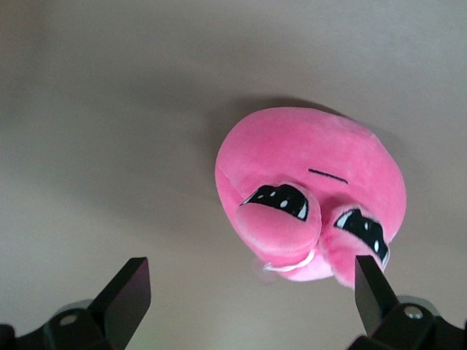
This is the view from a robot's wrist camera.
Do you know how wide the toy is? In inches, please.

6.9 inches

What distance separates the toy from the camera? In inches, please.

10.6 inches

